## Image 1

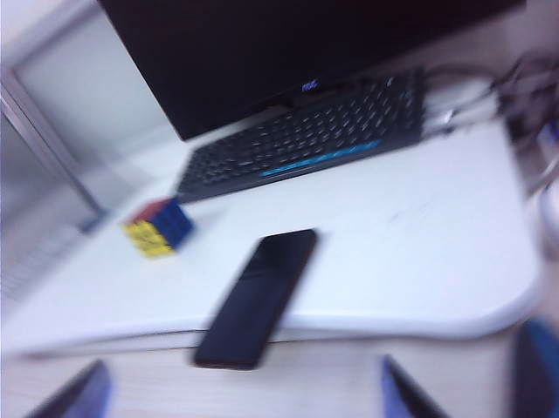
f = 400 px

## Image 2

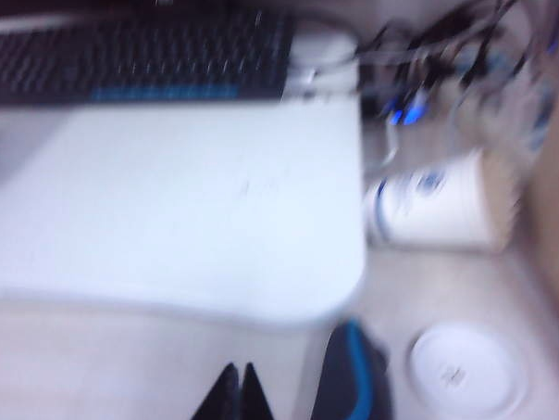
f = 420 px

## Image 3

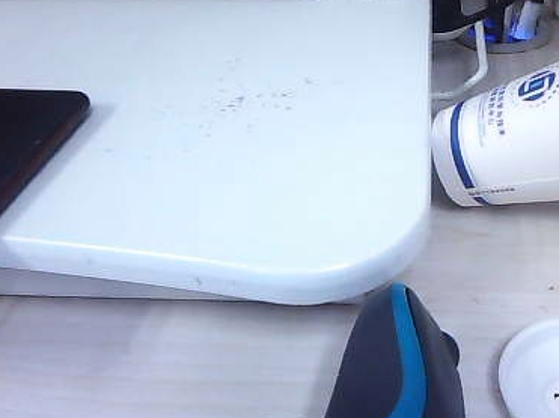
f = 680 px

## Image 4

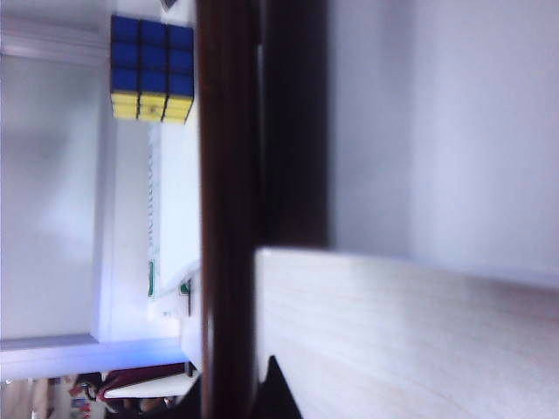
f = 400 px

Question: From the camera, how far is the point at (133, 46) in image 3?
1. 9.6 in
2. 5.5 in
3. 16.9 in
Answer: 3.

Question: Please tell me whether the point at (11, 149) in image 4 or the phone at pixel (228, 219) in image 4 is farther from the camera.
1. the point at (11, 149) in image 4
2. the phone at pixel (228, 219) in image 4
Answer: 1.

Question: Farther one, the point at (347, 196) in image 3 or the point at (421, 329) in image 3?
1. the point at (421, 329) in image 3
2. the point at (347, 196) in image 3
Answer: 2.

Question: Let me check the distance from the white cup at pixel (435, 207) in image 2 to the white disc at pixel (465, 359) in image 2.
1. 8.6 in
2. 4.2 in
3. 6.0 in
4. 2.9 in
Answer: 2.

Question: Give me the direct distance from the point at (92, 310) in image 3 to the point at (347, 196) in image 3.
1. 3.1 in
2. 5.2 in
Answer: 2.

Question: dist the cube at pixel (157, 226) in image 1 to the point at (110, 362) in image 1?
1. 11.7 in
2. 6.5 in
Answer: 2.

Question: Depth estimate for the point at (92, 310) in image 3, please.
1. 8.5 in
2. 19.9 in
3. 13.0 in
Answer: 3.

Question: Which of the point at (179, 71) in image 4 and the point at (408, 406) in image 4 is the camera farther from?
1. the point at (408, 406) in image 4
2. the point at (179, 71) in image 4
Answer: 2.

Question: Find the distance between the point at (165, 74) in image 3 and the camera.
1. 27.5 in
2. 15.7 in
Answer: 2.

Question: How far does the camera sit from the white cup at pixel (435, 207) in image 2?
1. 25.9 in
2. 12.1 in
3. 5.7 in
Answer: 2.

